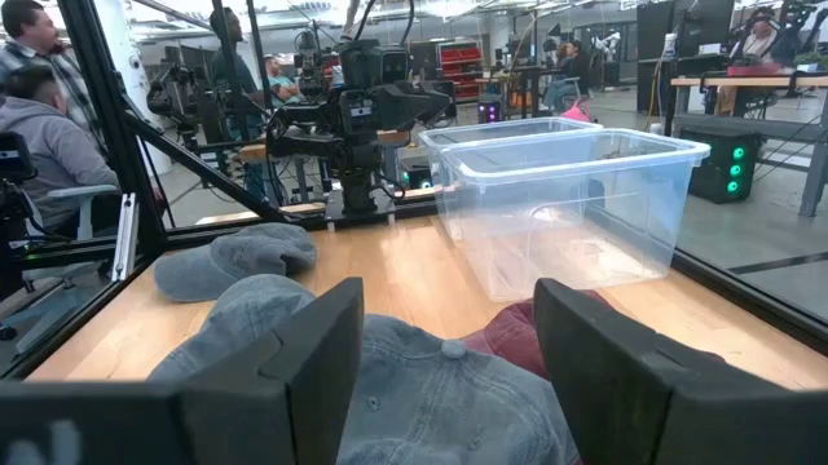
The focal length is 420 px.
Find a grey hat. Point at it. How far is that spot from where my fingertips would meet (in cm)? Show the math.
Where the fingertips would meet: pixel (454, 303), depth: about 10.9 cm
Grey hat: pixel (272, 249), depth: about 54.3 cm
Ahead = object depth - fingertip depth = 54.3 - 10.9 = 43.4 cm
Right of the fingertips: about -19.3 cm
Down from the fingertips: about 0.5 cm
Distance = sqrt(ahead^2 + right^2 + down^2) = sqrt(43.4^2 + (-19.3)^2 + 0.5^2) = 47.5 cm
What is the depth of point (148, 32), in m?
3.177
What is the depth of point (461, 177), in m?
0.434
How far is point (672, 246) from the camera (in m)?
0.457
